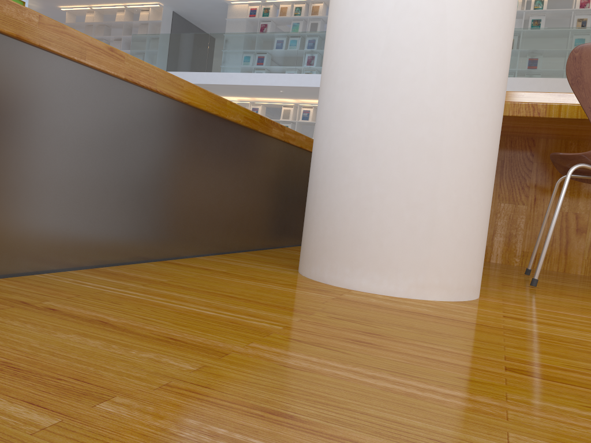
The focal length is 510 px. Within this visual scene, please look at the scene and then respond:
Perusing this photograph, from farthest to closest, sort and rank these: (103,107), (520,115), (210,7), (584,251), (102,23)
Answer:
(102,23)
(210,7)
(584,251)
(520,115)
(103,107)

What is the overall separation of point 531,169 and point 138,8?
37.6ft

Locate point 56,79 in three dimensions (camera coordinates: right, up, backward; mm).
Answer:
(-392, 233, -840)

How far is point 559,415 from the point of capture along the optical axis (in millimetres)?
472

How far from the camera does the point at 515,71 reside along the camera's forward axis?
7675mm

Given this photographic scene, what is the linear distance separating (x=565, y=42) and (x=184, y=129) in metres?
7.89

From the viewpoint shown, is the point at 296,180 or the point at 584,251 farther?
the point at 584,251

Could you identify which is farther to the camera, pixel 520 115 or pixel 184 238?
pixel 520 115

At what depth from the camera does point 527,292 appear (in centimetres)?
134

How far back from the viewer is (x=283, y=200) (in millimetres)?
1769

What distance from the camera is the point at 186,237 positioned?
125 centimetres

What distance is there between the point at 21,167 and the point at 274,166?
3.11 ft

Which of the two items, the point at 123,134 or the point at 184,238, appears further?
the point at 184,238

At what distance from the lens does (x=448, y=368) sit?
1.90ft

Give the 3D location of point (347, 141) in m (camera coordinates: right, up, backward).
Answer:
(0.11, 0.17, -1.07)

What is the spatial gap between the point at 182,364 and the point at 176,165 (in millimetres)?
749

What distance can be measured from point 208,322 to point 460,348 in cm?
33

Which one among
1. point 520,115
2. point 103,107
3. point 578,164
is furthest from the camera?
point 520,115

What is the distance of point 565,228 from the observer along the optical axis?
2.14 meters

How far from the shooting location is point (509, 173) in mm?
2216

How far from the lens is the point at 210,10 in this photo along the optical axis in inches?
446

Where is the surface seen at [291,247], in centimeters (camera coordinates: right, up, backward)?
(-2, -9, -183)

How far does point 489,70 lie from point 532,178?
130 cm
